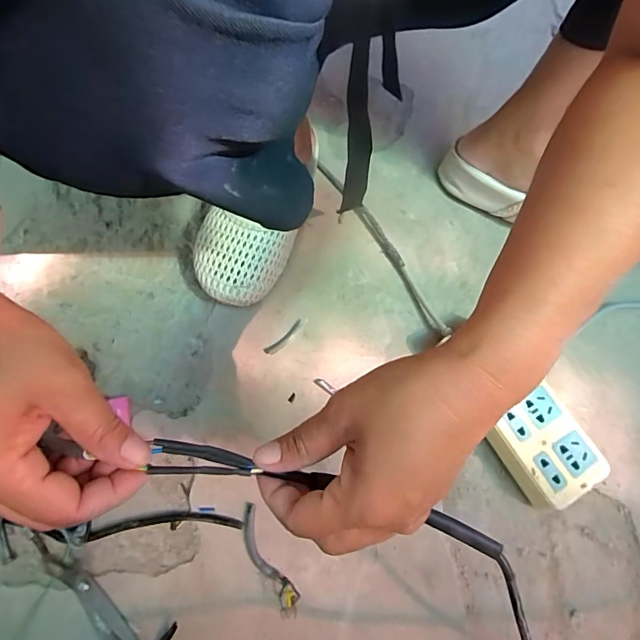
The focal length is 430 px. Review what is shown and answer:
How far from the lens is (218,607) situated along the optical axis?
1.214ft

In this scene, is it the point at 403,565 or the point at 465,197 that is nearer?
the point at 403,565

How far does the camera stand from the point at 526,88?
0.448 m

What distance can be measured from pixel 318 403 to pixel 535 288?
0.923 feet

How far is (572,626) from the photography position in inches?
15.15

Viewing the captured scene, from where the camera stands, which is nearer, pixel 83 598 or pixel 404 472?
pixel 404 472

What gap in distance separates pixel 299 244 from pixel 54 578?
0.404 metres

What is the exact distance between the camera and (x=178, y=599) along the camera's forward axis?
1.218 feet

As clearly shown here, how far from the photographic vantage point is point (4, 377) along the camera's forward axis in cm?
19.3

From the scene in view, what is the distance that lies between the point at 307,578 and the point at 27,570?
0.810 feet

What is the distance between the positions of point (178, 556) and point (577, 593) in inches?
14.35

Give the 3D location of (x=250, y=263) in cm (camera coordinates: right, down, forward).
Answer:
(-7.3, -6.0, 45.8)

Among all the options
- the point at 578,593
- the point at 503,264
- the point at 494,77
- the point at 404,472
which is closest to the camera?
the point at 404,472

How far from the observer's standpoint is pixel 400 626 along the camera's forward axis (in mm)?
373

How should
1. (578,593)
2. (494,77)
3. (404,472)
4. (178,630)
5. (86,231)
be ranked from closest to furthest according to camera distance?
(404,472)
(178,630)
(578,593)
(86,231)
(494,77)

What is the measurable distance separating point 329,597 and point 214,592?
0.329 feet

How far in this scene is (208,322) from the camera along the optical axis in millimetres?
478

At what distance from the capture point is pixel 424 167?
579mm

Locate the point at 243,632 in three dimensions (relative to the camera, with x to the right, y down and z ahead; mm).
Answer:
(-64, 261, 362)

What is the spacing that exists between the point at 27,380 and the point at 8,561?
295 millimetres

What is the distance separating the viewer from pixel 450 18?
422mm

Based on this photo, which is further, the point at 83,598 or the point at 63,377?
the point at 83,598

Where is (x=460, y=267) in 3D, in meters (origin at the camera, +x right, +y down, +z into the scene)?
(0.171, -0.065, 0.529)
